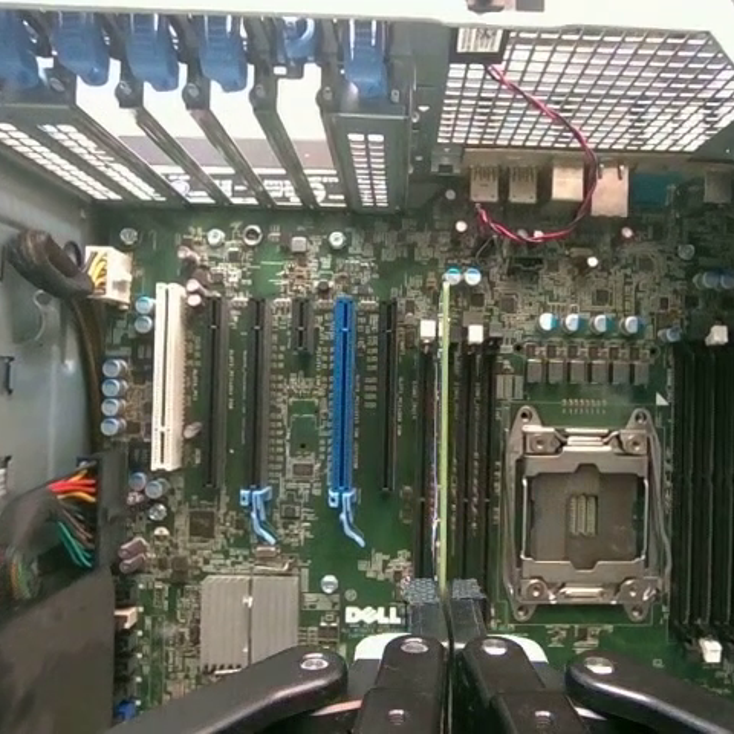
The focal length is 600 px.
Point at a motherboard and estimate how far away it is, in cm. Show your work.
Location: (360, 405)
Opposite edges: (123, 443), (673, 442)
Apparent span = sqrt((673 - 123)**2 + (443 - 442)**2) = 550 px
Real span ~ 26.7 cm
Depth = focal length * real span / apparent span = 600 * 26.7 / 550 = 29.1 cm
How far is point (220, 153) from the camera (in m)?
0.221
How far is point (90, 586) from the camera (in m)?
0.245
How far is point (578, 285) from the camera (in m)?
0.294
